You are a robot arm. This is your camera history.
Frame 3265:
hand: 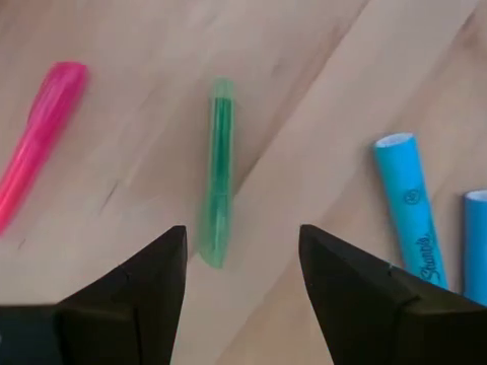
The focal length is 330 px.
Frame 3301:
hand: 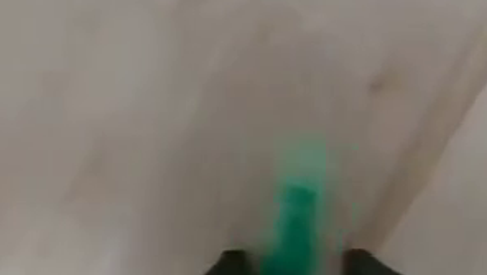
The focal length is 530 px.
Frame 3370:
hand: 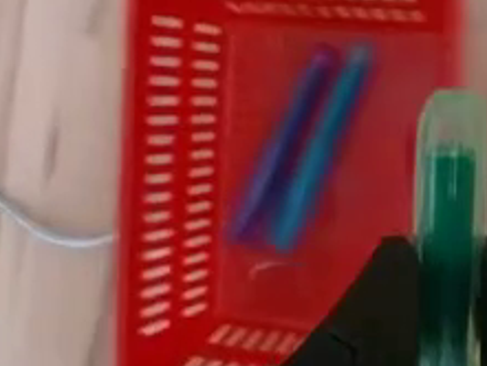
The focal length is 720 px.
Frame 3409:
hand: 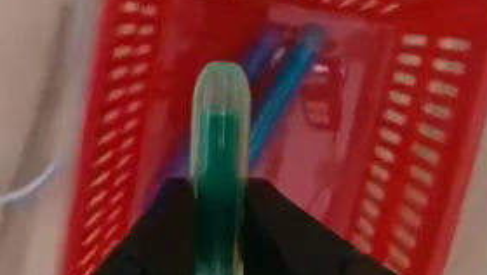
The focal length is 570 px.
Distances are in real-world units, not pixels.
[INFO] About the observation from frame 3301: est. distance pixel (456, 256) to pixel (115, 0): 7.6 cm
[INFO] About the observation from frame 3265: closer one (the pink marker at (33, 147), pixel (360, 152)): the pink marker at (33, 147)
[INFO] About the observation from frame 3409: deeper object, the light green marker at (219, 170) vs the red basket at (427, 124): the red basket
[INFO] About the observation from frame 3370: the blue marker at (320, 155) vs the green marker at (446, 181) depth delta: 18.3 cm
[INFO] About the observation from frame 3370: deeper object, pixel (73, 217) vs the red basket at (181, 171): pixel (73, 217)
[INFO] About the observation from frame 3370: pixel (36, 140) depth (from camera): 33.7 cm
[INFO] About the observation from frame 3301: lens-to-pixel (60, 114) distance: 9.1 cm
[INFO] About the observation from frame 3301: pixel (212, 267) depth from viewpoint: 9.5 cm
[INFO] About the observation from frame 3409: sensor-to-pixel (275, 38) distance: 21.3 cm
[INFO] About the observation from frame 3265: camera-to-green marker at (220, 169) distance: 15.9 cm
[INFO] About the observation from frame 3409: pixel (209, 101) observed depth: 9.7 cm
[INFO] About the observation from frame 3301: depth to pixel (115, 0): 8.8 cm
